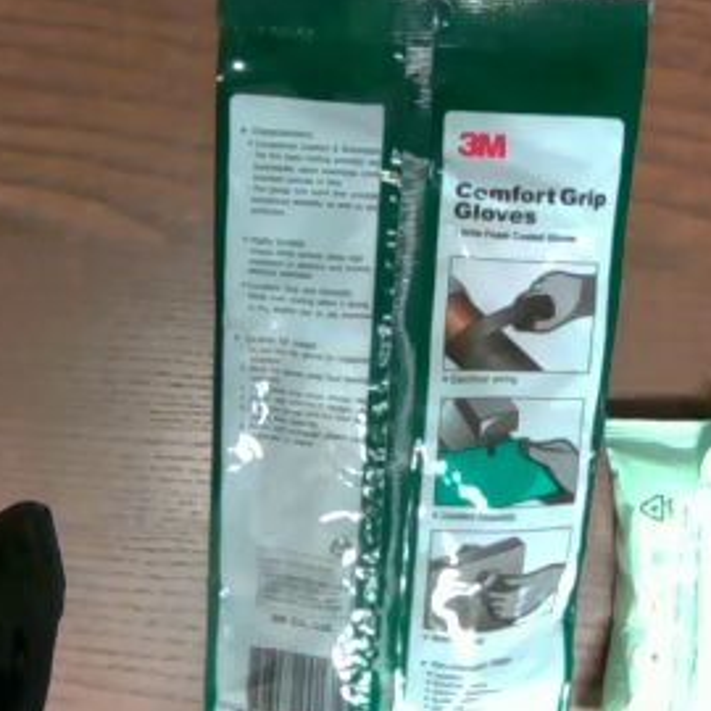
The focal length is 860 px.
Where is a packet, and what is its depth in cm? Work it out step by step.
Location: (430, 90)
Edge pixels: (221, 339), (610, 346)
Size in pixels = √((610 − 221)² + (346 − 339)²) = 389 px
Real size ≈ 13.3 cm
Depth = focal length × real size / size in pixels = 860 × 13.3 / 389 = 29.4 cm
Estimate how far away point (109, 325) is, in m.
0.295
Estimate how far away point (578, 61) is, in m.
0.279
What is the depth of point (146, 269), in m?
0.292
